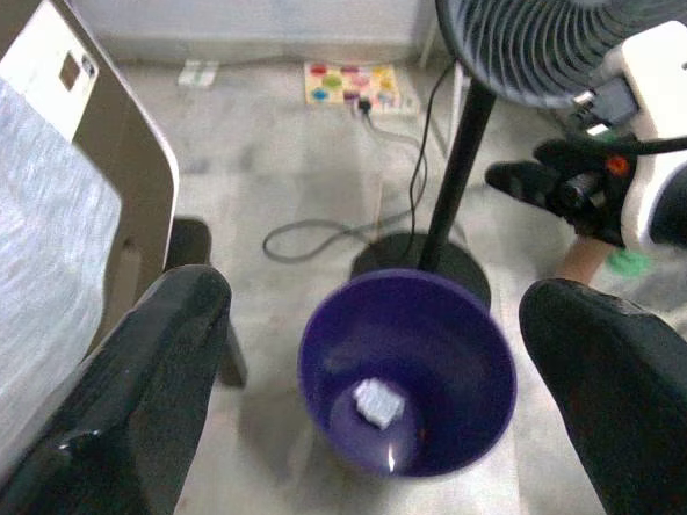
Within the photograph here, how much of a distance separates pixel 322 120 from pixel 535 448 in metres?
0.93

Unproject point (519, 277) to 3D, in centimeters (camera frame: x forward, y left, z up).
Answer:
(103.5, -38.9, -4.5)

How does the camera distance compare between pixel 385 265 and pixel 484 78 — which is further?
pixel 385 265

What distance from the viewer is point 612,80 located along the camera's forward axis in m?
0.21

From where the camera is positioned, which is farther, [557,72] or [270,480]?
[270,480]

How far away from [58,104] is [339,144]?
98.2 centimetres

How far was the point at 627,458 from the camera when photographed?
0.227 ft

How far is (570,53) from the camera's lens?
443mm

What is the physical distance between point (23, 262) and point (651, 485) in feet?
0.65

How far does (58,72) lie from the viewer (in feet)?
0.92

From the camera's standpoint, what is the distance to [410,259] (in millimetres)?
1009

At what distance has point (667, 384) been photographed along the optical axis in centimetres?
6.2

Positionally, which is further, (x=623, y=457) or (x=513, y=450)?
(x=513, y=450)

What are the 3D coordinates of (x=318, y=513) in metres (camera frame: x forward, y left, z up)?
(0.754, 0.041, -0.415)

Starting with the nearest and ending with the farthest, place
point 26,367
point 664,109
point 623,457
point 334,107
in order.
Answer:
point 623,457, point 26,367, point 664,109, point 334,107

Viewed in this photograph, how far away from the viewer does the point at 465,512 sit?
0.77m

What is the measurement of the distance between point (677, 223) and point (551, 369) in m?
0.18

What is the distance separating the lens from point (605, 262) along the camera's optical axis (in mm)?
1074

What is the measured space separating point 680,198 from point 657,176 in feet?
0.05

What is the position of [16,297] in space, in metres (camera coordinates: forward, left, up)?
(0.171, 0.119, -0.015)

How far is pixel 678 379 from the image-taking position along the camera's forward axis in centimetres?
6.2

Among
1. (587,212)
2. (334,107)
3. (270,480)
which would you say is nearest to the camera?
(587,212)

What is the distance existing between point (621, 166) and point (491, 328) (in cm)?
42.7
